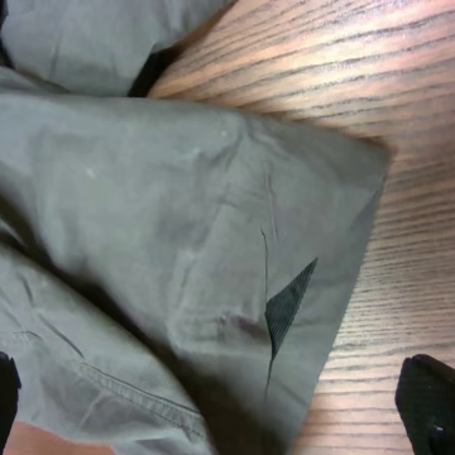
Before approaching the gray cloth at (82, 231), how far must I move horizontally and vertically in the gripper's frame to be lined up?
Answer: Left 3.0 in, down 1.3 in
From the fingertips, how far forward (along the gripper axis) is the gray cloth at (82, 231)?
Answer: Roughly 5.8 in
